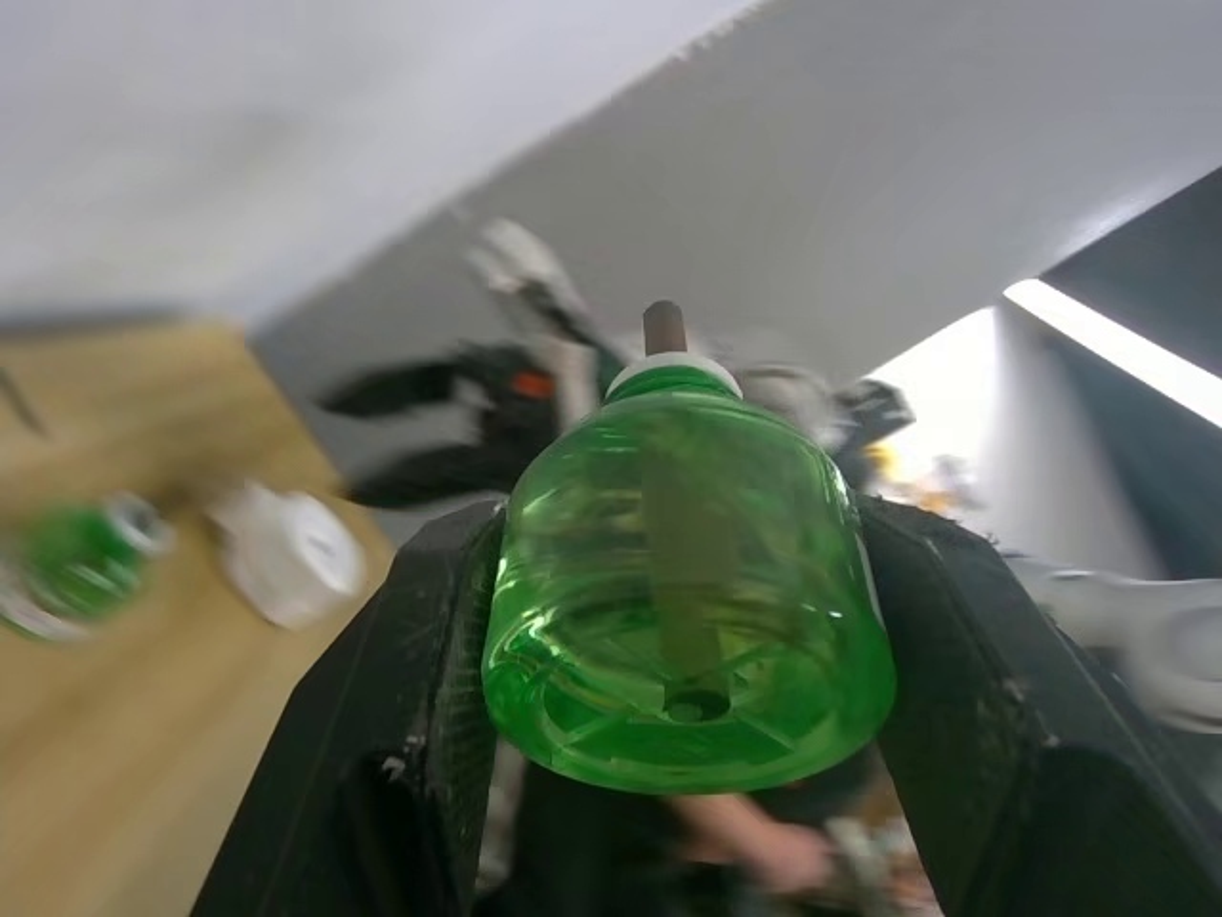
gripper opening for the bottle at (690, 639) (metres) ... 0.05
lens-to-bottle at (690, 639) distance (metres) ... 0.07
